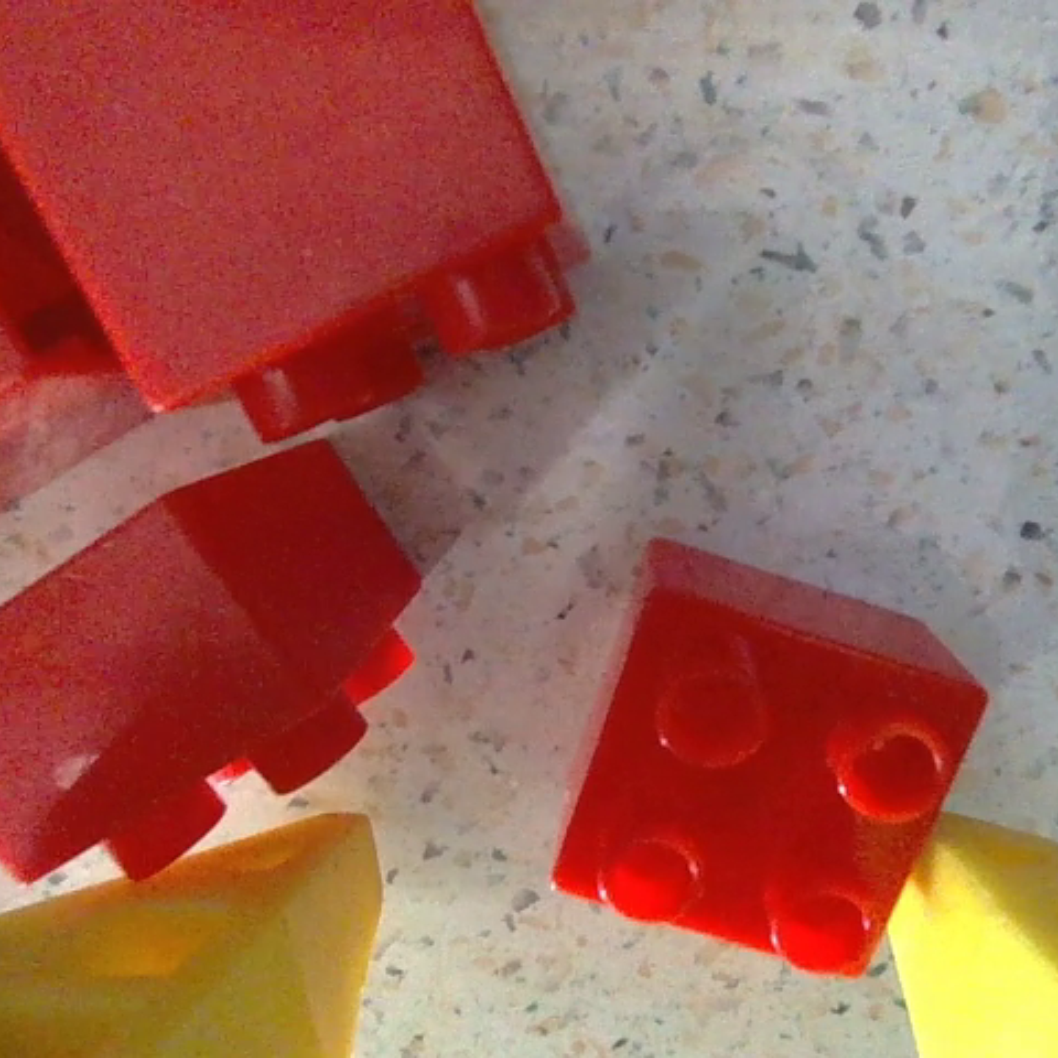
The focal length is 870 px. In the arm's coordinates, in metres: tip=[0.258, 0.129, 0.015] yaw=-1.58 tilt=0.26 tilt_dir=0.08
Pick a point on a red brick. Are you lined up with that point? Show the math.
Red brick: at (770, 750)
Spot straight below the gripper: (631, 858)
Error right in the picture ≈ 0.013 m
Error up in the picture ≈ 0.018 m
Picture right, in the arm's axes = (cos(yaw), sin(yaw)) = (cos(-1.58), sin(-1.58)) = (-0.009, -1.000)
Picture up, in the arm's axes = (-sin(yaw), cos(yaw)) = (1.000, -0.009)
Move = error right · picture right + error up · picture up = 0.013 · (-0.009, -1.000) + 0.018 · (1.000, -0.009) = (0.018, -0.013) m
Target = tip + move = (0.258, 0.129) + (0.018, -0.013) = (0.276, 0.116) m
Length of the move = √(0.018² + (-0.013)²) = 0.022 m
Lined up (within 0.02 m)? 0.022 ≥ 0.02, so no
